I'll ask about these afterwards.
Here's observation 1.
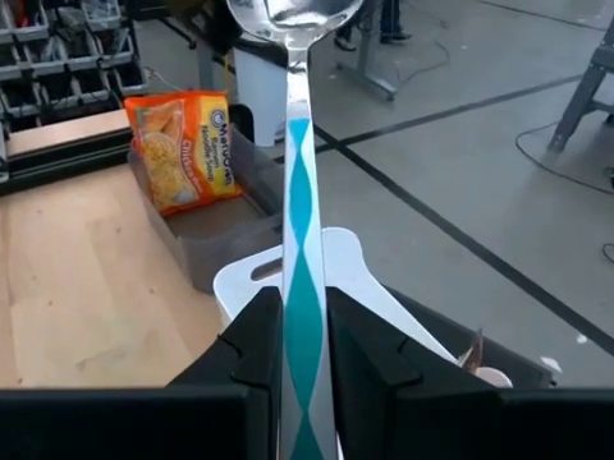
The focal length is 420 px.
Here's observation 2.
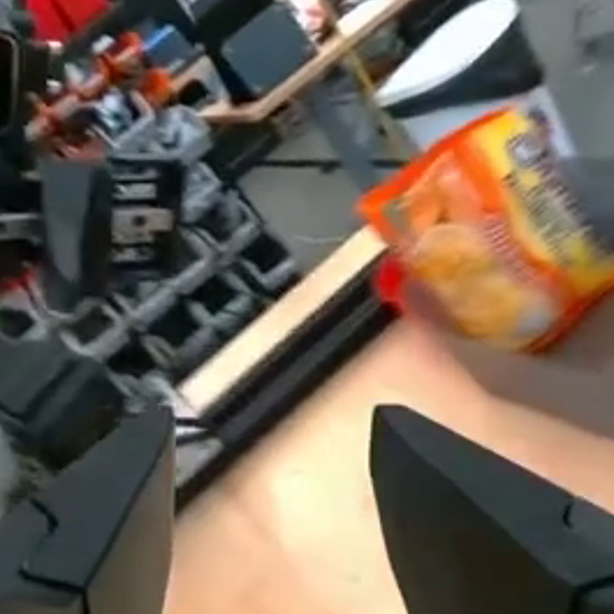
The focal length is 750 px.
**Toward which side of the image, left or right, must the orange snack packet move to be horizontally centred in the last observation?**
left

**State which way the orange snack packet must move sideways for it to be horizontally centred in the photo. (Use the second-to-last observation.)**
right

